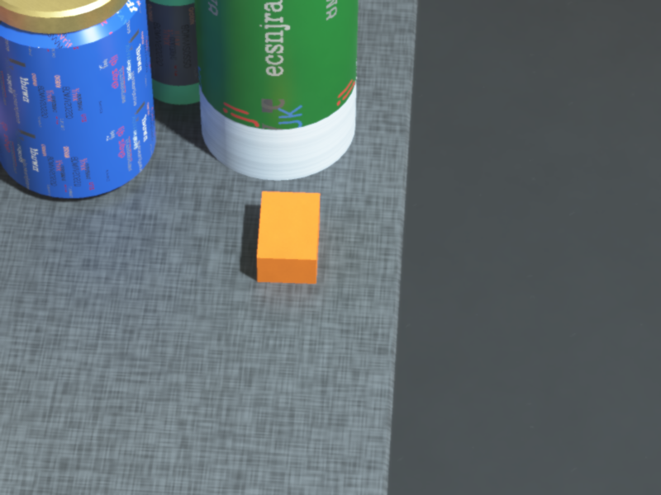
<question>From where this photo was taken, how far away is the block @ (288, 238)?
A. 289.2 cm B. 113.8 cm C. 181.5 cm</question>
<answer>B.</answer>
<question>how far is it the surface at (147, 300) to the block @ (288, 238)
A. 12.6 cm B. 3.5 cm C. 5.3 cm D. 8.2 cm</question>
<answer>D.</answer>
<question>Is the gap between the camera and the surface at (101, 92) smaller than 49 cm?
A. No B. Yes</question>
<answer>A.</answer>
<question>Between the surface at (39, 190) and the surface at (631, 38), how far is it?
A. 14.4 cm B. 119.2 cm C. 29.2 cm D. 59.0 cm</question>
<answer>B.</answer>
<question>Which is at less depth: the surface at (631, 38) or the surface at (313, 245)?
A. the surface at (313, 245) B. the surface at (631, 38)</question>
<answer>A.</answer>
